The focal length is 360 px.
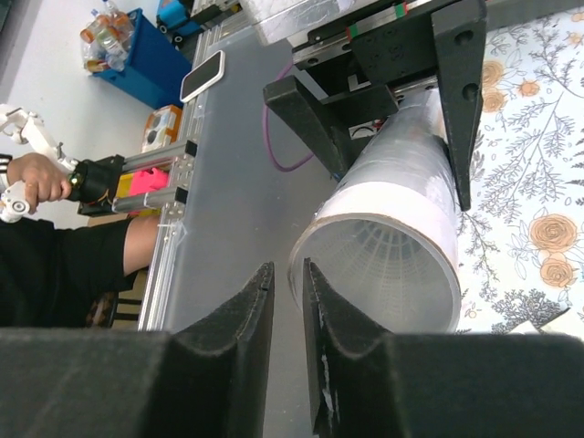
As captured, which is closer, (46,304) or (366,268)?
(366,268)

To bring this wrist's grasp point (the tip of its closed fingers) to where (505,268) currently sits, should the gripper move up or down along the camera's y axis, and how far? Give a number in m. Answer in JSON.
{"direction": "down", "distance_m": 0.030}

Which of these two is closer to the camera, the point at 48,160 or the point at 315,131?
the point at 315,131

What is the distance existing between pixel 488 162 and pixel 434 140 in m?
0.246

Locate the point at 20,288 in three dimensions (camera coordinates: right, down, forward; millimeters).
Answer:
(-702, 170, 916)

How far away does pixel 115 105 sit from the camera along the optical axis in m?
2.174

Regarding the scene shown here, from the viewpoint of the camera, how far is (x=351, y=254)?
149 millimetres

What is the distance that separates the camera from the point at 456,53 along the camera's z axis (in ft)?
0.554

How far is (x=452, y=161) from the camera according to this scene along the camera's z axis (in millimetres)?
212

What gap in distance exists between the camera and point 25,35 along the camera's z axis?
5.946 feet

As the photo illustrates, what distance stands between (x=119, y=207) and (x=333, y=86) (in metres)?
0.784

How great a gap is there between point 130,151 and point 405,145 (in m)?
2.351

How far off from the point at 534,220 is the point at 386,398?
1.394ft

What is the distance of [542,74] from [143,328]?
2.533ft

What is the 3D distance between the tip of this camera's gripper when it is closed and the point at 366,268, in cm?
3.3

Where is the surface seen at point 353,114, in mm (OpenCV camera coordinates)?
(42, -75, 248)

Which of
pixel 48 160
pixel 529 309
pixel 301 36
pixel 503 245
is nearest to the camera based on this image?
pixel 301 36

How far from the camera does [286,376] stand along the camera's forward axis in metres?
0.503

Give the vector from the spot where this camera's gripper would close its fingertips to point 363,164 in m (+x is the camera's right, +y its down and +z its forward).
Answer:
(0.038, -0.049, 0.033)

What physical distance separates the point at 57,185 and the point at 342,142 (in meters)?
0.841

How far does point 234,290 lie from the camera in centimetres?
60.9

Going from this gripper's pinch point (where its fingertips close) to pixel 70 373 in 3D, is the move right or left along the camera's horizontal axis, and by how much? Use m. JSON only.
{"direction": "left", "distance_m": 0.019}

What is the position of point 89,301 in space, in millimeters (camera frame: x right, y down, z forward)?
(-597, 232, 1049)

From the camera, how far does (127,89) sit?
2.135 m

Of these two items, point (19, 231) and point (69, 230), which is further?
point (69, 230)

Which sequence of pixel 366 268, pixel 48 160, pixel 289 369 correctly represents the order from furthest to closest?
pixel 48 160
pixel 289 369
pixel 366 268

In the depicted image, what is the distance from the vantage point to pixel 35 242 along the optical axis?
0.969 meters
